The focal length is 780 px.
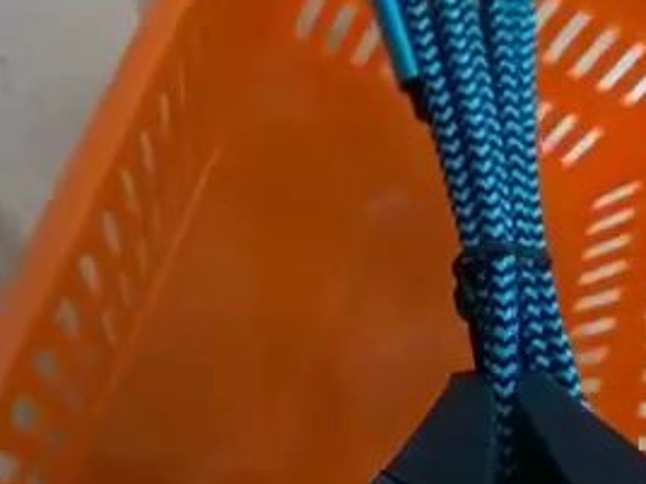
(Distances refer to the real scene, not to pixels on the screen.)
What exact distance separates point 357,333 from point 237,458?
0.035 m

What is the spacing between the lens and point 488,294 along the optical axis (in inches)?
4.02

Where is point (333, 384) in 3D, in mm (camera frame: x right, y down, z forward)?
(3, 29, 158)

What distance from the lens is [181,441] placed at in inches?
5.78

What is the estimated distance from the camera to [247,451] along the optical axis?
0.149 m

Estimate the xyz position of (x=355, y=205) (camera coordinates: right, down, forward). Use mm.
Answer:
(8, -8, 172)

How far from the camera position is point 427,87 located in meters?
0.113

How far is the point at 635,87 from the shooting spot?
0.154 metres

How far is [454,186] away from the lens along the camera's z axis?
10.8 cm

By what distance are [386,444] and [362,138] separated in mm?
68

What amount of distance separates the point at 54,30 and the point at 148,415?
83 millimetres

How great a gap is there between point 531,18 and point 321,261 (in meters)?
0.070

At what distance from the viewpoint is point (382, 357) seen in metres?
0.163

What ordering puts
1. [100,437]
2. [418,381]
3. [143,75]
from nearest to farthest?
[143,75], [100,437], [418,381]

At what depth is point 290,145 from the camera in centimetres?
17.3

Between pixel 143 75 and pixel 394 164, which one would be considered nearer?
pixel 143 75

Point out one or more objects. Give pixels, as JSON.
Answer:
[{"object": "blue braided USB cable", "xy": [466, 71]}]

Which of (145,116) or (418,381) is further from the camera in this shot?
(418,381)
